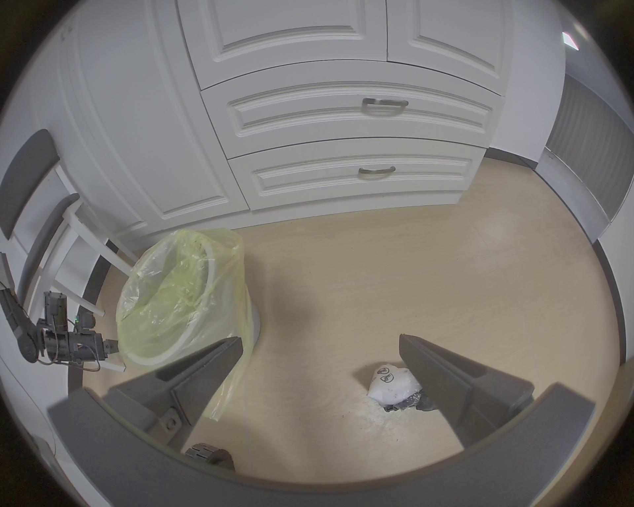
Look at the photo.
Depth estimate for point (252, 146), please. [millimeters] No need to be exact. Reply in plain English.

Point (252, 146) is at a depth of 360 millimetres.

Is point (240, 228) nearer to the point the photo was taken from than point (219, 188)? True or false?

False.

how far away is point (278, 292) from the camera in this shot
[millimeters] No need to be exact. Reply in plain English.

The range from the camera to point (278, 292) is 445 millimetres.

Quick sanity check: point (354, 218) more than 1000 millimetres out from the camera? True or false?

False.

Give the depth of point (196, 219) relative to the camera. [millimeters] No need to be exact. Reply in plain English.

Along the camera's viewing axis, point (196, 219) is 529 millimetres out.

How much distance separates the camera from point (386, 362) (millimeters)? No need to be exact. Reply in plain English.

Point (386, 362) has a depth from the camera of 319 millimetres.

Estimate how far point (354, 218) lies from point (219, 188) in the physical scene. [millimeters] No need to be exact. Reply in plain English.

distance from point (219, 188) to point (354, 218) is roughly 442 millimetres

